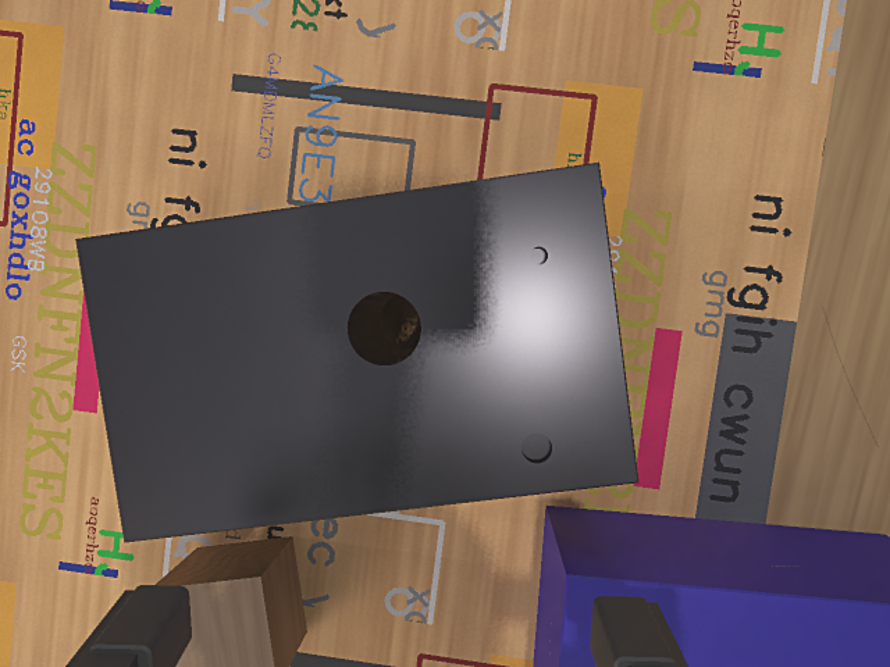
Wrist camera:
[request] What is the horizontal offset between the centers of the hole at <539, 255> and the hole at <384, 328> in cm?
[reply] 4
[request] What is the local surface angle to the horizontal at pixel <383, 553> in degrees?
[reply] 0
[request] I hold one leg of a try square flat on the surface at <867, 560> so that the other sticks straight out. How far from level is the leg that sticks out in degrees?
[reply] 0
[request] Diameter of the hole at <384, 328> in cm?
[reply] 2
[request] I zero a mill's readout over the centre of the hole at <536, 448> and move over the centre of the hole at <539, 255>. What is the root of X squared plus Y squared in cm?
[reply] 5
